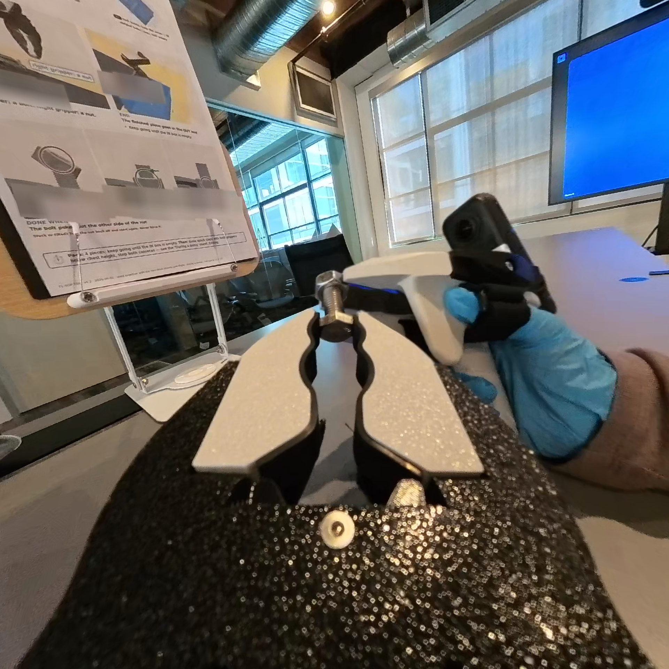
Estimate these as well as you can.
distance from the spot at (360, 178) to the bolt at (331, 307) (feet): 16
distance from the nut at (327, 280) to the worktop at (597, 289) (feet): 2
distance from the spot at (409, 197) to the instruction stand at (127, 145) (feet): 14
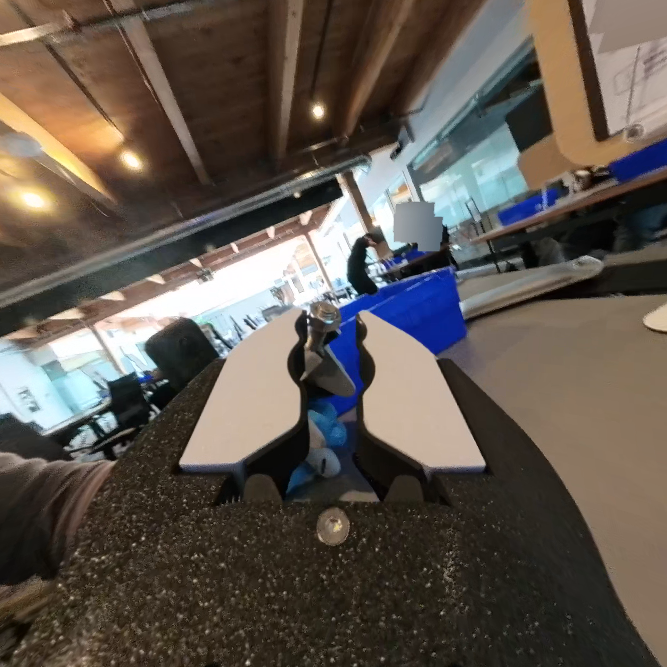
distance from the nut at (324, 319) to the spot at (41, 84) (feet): 13
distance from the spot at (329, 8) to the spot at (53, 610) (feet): 14
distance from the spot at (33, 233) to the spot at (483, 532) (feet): 19
